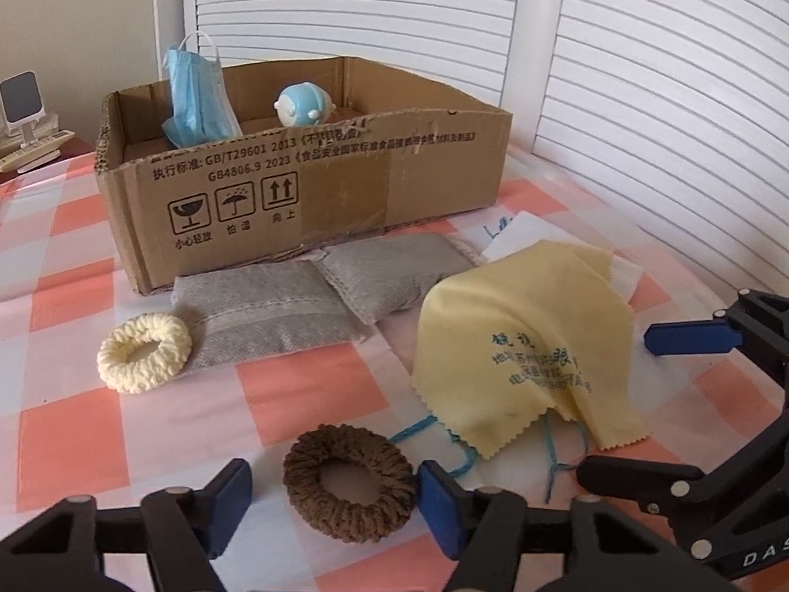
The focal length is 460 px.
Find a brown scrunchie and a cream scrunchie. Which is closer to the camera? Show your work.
Brown scrunchie: pixel (348, 482), depth ≈ 15.0 cm
Cream scrunchie: pixel (143, 351), depth ≈ 19.3 cm
Comparison: 15.0 < 19.3
Closer to the camera: brown scrunchie
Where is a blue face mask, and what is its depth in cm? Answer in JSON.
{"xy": [197, 98], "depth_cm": 30.2}
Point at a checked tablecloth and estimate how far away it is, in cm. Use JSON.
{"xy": [55, 440], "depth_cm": 17.1}
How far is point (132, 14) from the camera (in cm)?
67.6
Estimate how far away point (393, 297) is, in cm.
21.9
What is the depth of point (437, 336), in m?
0.197
